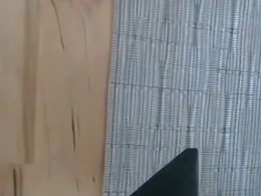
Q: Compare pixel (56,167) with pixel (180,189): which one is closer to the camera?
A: pixel (180,189)
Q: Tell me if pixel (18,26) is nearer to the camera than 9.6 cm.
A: no
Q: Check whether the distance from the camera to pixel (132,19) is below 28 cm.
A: yes
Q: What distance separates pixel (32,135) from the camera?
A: 16.9 cm
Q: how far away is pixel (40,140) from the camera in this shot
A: 16.9 cm
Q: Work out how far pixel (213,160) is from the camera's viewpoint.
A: 17.6 cm
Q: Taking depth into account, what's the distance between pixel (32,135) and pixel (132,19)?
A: 7.4 cm
